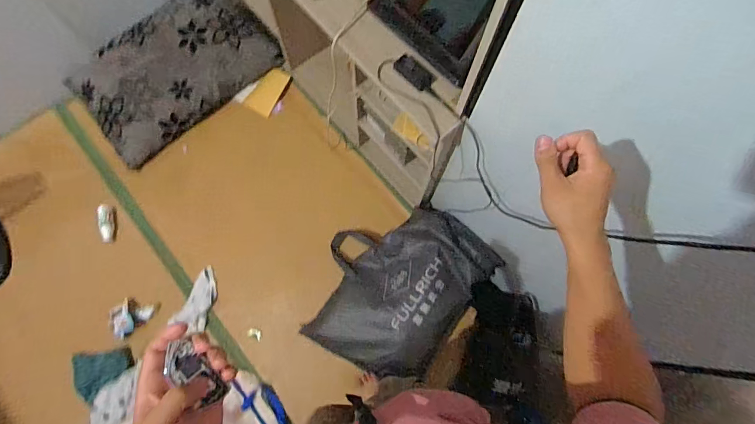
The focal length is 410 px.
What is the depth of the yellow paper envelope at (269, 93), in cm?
177.1
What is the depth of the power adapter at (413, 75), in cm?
100.5
